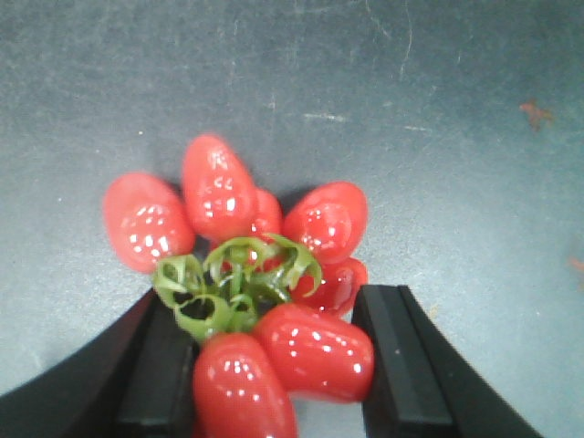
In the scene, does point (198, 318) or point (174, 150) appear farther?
point (174, 150)

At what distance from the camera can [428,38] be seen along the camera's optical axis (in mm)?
176

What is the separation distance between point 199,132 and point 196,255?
0.056 meters

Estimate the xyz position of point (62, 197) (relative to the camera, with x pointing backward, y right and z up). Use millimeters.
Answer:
(-153, -74, 0)

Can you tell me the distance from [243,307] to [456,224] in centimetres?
10.1

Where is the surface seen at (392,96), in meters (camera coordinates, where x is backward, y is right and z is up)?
(-0.172, 0.042, 0.039)

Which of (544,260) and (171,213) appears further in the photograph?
(544,260)

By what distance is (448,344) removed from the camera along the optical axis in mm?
92

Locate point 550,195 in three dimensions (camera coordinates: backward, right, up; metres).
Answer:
(-0.174, 0.103, 0.001)

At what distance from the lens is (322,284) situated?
13.0 centimetres

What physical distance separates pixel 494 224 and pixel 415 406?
0.373 feet

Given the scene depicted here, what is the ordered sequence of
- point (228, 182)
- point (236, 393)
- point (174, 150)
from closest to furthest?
point (236, 393) < point (228, 182) < point (174, 150)

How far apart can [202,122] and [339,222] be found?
6.8 cm

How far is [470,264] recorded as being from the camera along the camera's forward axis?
166 millimetres

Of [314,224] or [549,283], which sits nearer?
[314,224]

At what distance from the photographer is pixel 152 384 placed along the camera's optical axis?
79 millimetres

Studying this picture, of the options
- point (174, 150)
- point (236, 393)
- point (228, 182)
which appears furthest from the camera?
point (174, 150)

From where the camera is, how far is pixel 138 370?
8.2 cm

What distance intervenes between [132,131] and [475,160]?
127 mm

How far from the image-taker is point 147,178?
12.4 cm

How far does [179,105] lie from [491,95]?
119mm

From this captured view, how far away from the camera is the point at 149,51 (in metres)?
0.162

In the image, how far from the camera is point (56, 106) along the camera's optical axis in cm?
15.6
